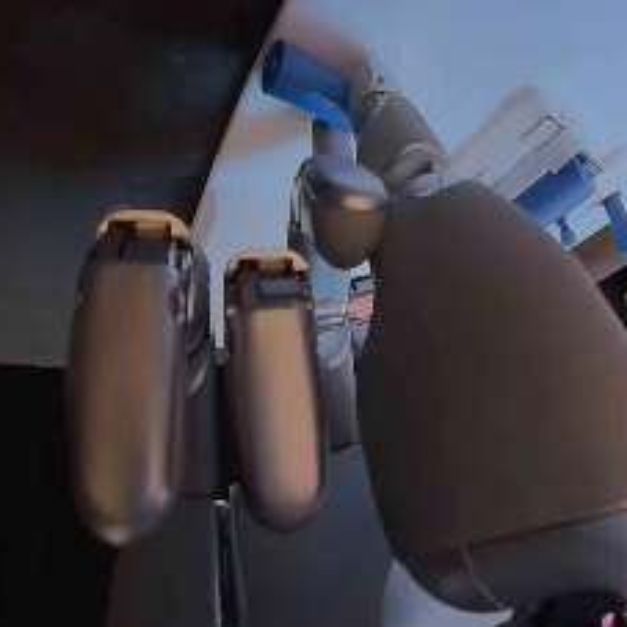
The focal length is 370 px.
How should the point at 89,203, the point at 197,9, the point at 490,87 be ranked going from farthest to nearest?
1. the point at 89,203
2. the point at 490,87
3. the point at 197,9

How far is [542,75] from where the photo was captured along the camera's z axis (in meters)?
0.125

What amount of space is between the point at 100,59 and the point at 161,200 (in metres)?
0.070

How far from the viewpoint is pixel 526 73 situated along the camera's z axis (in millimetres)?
124

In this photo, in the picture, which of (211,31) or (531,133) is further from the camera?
(531,133)

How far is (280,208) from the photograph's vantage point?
0.184m

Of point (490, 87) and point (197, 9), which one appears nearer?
point (197, 9)

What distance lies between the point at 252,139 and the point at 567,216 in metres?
0.253

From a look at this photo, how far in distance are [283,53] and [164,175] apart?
7.8cm

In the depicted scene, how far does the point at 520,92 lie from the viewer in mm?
133

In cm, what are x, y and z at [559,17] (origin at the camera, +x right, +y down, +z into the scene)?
(9.1, -9.0, 9.9)

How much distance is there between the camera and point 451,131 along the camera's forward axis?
15.2 centimetres

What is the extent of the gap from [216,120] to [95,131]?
4.9 cm

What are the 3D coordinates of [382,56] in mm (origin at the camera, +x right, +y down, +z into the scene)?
(21, -71, 114)

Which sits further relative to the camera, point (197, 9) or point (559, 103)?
point (559, 103)

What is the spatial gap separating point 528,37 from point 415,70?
0.048 meters

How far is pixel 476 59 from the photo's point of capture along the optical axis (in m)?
0.117

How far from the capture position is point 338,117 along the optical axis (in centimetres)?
12.0

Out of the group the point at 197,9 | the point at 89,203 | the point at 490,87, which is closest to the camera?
the point at 197,9

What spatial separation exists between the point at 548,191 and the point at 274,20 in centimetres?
15.4

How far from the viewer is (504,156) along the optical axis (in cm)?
15.5

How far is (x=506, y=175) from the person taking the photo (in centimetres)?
16.6

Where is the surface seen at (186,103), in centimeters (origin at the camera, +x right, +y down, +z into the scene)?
(-4.9, -5.8, 12.5)
